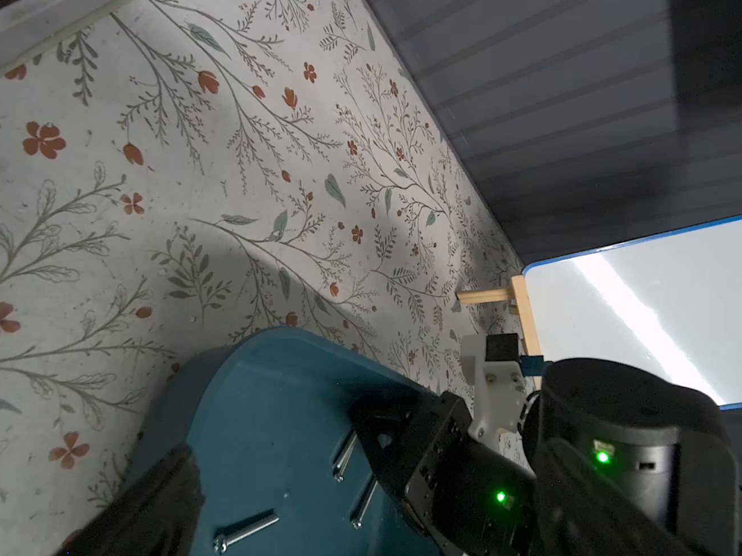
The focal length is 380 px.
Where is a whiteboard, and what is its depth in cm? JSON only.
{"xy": [694, 304], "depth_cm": 43.5}
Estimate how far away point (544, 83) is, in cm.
49.0
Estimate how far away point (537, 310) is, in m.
0.48
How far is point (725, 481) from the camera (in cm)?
13.9
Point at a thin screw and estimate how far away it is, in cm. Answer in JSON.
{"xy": [223, 539], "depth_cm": 21.0}
